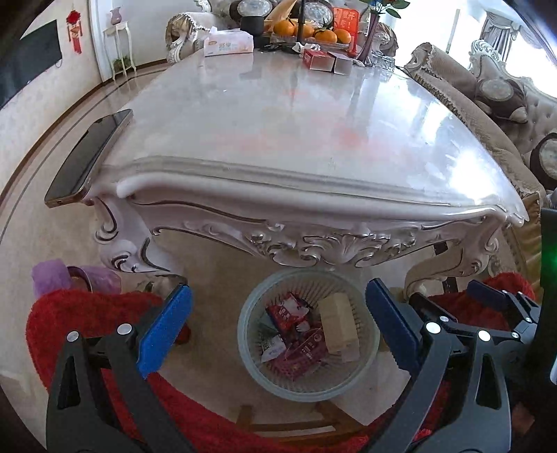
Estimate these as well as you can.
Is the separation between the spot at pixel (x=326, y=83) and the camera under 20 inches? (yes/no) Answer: Yes.
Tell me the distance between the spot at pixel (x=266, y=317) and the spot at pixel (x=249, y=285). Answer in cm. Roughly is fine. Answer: 19
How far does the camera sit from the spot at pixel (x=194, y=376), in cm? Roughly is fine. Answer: 44
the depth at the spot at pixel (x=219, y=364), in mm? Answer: 469
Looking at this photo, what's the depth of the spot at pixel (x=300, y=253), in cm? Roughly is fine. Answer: 30
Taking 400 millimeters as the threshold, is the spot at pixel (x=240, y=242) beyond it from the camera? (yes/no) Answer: No.
